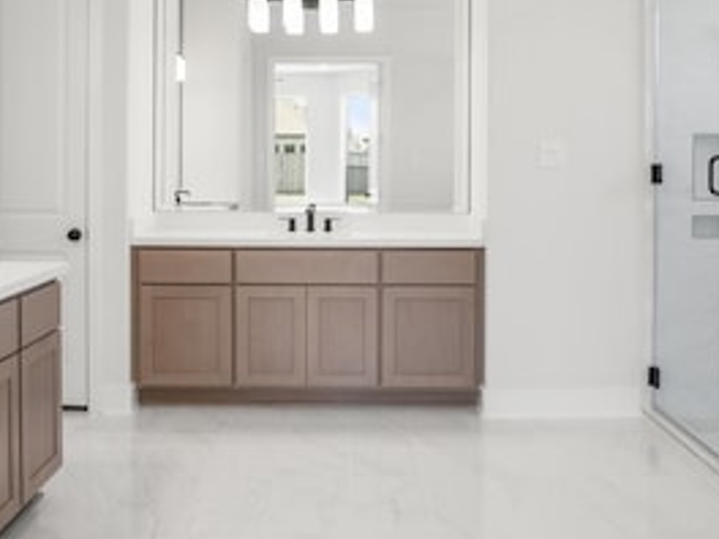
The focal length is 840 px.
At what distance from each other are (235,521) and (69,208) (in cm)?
181

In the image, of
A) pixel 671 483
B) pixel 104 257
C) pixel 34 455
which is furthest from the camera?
pixel 104 257

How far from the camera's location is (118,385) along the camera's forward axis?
13.5 ft

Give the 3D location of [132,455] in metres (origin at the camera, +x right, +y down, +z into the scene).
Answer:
(-0.95, 0.75, 3.56)

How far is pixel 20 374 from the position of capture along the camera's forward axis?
8.63 feet

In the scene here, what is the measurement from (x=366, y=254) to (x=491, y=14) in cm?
131

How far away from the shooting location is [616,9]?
3968 millimetres

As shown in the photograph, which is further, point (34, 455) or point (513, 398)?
point (513, 398)

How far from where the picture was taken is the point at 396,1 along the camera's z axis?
4305 millimetres

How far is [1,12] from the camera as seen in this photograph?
3.85m

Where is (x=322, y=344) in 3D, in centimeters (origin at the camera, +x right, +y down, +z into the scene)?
(-19, 35, 416)

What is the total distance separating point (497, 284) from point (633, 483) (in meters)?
1.11

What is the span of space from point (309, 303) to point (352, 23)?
1479 mm

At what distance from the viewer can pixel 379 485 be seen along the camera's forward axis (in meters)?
3.28

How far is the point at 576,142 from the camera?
13.2 ft

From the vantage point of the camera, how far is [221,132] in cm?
436

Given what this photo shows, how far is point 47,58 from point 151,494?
2087 millimetres

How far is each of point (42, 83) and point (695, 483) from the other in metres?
3.31

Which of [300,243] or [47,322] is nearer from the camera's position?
[47,322]

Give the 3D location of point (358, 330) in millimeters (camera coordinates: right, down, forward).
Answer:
(-12, 283, 4153)

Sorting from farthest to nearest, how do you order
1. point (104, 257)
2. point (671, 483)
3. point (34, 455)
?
point (104, 257), point (671, 483), point (34, 455)

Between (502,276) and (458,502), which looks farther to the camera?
(502,276)

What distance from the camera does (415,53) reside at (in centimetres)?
431
